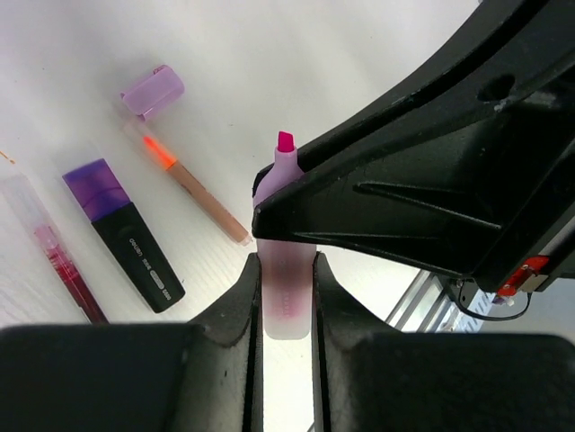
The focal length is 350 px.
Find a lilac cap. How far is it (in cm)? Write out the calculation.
Position in the image: (156, 90)
Edges: (129, 110), (178, 76)
Size in pixels = sqrt((178 - 129)^2 + (110 - 76)^2) = 60 px
Real size: about 4.1 cm
Depth = focal length * real size / size in pixels = 350 * 4.1 / 60 = 23.9 cm
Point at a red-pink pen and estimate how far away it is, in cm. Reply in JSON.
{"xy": [21, 195], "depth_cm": 20.4}
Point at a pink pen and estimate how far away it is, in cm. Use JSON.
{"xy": [286, 261], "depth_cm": 13.5}
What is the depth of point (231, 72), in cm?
28.2
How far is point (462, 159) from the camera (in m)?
0.10
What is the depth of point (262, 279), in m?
0.11
